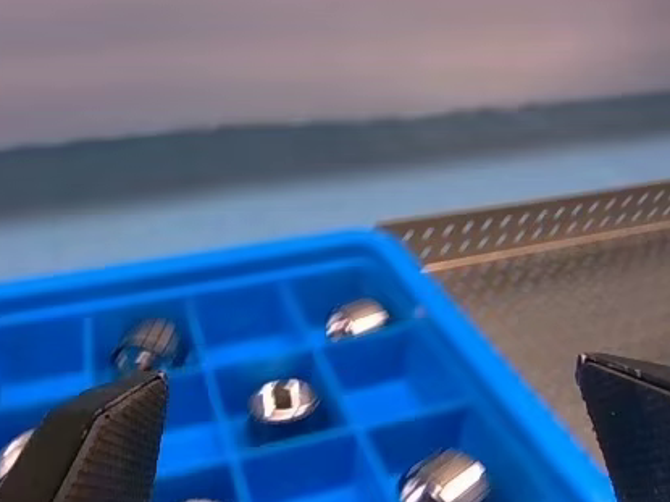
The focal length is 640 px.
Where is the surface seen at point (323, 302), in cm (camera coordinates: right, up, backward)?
(-0.6, -2.8, -34.2)

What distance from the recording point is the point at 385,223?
1.311 ft

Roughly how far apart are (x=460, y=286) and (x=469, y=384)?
156 mm

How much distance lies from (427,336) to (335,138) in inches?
14.50

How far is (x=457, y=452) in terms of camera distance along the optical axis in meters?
0.25

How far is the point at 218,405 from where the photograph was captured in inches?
10.46

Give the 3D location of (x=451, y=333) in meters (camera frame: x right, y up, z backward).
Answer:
(0.052, -0.037, -0.286)

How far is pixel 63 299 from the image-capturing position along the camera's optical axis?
295mm

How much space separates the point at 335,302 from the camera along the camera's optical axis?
1.130 feet

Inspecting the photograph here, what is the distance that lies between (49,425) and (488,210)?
1.249 feet

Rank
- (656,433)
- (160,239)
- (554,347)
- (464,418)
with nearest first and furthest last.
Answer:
1. (656,433)
2. (464,418)
3. (554,347)
4. (160,239)

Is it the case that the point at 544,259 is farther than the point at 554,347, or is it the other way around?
the point at 544,259

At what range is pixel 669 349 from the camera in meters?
0.38

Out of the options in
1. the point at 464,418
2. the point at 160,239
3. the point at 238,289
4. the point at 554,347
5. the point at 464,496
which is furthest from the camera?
the point at 160,239

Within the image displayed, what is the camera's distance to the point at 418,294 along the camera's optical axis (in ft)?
1.02

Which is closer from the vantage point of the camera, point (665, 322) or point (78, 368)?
point (78, 368)

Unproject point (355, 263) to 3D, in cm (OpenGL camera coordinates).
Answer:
(1.1, -0.7, -34.0)

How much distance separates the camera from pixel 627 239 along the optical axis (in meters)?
0.49

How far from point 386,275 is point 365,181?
8.82 inches

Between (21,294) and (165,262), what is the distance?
0.07 m

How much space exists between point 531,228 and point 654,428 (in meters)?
0.39

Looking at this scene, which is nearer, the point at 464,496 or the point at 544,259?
the point at 464,496

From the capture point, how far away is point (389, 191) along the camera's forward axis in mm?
539
